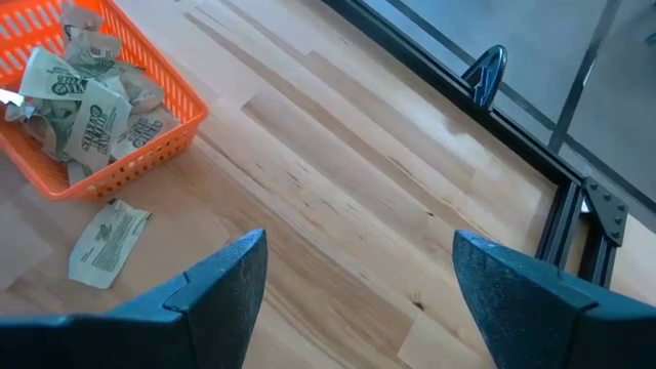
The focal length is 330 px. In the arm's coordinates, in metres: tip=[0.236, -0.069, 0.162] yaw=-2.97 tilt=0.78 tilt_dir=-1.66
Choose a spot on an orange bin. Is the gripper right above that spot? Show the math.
Orange bin: pixel (31, 29)
Going straight down, the gripper lands at: (292, 290)
Offset right in the picture ≈ -0.213 m
Offset up in the picture ≈ 0.180 m
Picture right, in the arm's axes = (cos(yaw), sin(yaw)) = (cos(-2.97), sin(-2.97)) = (-0.985, -0.171)
Picture up, in the arm's axes = (-sin(yaw), cos(yaw)) = (0.171, -0.985)
Move = offset right × picture right + offset up × picture up = -0.213 × (-0.985, -0.171) + 0.180 × (0.171, -0.985) = (0.241, -0.141) m
Goal = tip + move = (0.236, -0.069) + (0.241, -0.141) = (0.477, -0.210) m
Distance to move = √(0.241² + (-0.141)²) = 0.279 m
Lined up (within 0.02 m)? 0.279 ≥ 0.02, so no
